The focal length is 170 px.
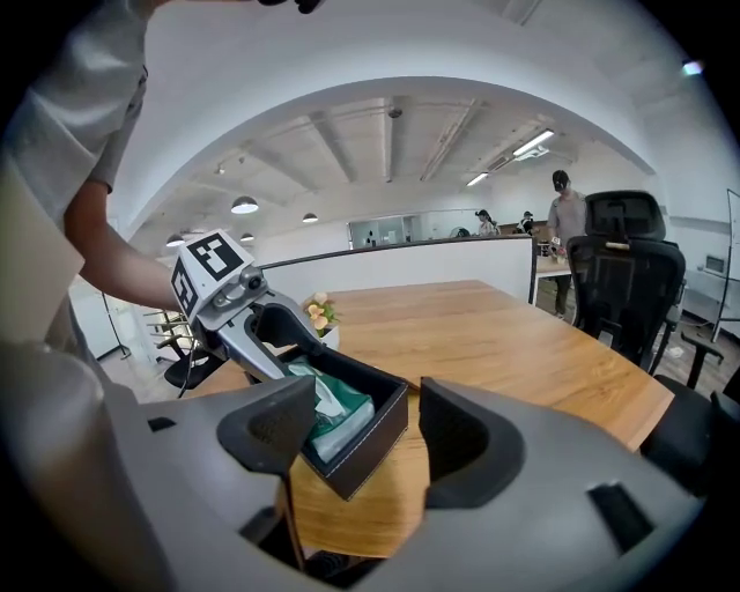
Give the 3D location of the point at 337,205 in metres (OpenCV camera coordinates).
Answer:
(-1.209, -3.031, 5.698)

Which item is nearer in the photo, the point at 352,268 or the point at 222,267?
the point at 222,267

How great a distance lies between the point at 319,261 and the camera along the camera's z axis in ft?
3.545

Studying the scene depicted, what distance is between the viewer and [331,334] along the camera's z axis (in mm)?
410

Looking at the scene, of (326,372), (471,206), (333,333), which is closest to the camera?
(326,372)

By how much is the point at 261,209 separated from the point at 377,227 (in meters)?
4.595

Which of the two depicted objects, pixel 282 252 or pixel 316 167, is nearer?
pixel 316 167

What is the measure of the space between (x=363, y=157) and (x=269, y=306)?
5.855 m

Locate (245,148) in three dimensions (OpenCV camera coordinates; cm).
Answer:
(-265.7, -302.8, 258.4)

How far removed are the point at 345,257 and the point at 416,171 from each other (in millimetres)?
5841

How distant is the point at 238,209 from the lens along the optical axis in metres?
2.772

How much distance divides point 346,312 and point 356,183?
239.05 inches

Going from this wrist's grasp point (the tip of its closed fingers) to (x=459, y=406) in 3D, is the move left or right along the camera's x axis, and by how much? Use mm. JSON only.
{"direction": "right", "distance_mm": 47}

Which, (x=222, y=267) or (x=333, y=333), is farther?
(x=333, y=333)

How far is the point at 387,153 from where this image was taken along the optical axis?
411.9 centimetres

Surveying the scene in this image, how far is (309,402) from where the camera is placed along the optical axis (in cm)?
9.5

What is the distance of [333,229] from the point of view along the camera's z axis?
19.378ft

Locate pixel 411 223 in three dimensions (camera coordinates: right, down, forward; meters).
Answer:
(1.348, -2.334, 5.694)

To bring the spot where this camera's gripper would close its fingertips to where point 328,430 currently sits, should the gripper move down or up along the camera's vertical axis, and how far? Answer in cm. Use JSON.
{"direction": "down", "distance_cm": 9.0}

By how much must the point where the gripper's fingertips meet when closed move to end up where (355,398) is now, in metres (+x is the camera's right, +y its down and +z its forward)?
(-0.012, 0.075, 0.084)

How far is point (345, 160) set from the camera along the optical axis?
14.689ft

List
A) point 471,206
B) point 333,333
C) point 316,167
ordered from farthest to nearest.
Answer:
point 471,206 → point 316,167 → point 333,333

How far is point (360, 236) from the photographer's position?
5940 mm

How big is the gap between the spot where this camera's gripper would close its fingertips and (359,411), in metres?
0.110

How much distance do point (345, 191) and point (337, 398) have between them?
6.506m

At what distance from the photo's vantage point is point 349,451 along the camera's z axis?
0.389 feet

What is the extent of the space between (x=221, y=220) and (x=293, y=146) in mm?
4093
